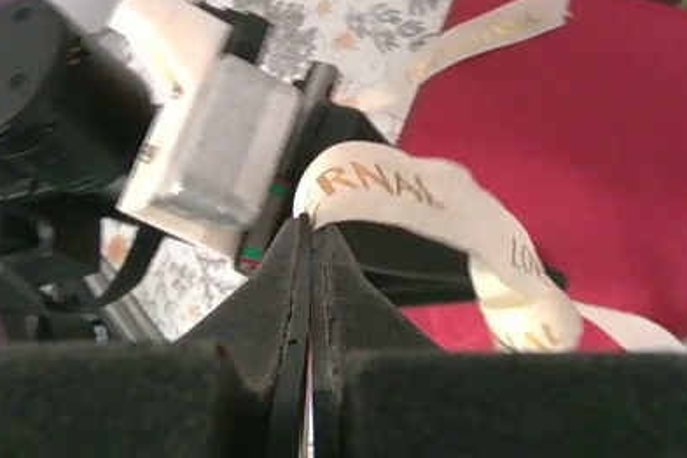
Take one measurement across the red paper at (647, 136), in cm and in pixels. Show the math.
True size ≈ 16.9 cm
Opposite edges: (608, 305), (677, 9)
Size in the image = √((677 − 608)² + (305 − 9)²) = 304 px
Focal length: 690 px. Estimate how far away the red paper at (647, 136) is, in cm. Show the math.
Depth = focal length × true size / size in the image = 690 × 16.9 / 304 = 38.4 cm
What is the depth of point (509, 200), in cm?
42.3
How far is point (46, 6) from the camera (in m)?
0.227
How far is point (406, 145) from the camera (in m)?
0.468
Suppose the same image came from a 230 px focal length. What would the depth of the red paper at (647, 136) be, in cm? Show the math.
Depth = focal length × true size / size in the image = 230 × 16.9 / 304 = 12.8 cm
